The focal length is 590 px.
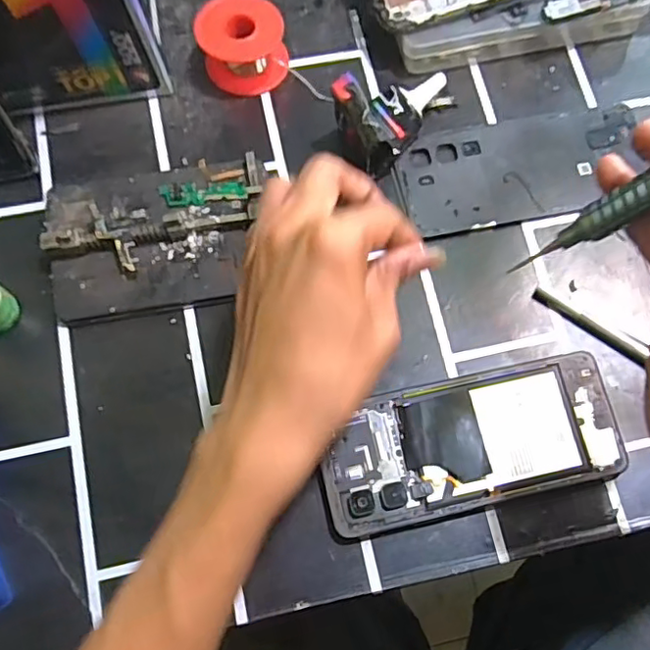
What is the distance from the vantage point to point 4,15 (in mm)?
383

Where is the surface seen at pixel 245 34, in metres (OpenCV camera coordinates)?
(-0.044, -0.175, 0.426)

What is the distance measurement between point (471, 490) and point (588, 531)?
7.1 centimetres

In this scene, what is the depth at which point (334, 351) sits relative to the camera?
0.237 m

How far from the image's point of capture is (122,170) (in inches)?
16.24

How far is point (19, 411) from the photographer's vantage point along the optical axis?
36.3 cm

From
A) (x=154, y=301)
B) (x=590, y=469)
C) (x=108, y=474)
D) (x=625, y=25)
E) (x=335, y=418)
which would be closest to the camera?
(x=335, y=418)

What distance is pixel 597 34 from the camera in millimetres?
431

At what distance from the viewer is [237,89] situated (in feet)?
1.426

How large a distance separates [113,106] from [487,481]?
337 mm

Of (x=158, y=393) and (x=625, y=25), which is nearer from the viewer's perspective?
(x=158, y=393)

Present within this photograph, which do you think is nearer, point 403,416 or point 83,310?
point 403,416

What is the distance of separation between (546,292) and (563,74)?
16.6cm

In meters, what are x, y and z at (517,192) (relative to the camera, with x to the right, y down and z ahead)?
(0.123, -0.080, 0.376)

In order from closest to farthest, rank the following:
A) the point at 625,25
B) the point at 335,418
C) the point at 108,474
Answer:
the point at 335,418 → the point at 108,474 → the point at 625,25

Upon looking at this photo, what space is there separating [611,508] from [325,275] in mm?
204

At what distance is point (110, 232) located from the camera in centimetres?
37.3

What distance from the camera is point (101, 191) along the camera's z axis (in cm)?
40.0

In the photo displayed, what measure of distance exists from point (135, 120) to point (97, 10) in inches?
2.41

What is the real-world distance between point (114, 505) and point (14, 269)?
0.165 meters

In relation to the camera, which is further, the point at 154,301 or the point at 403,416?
the point at 154,301

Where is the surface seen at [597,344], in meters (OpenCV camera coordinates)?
(0.161, 0.012, 0.330)

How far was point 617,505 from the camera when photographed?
0.294 meters
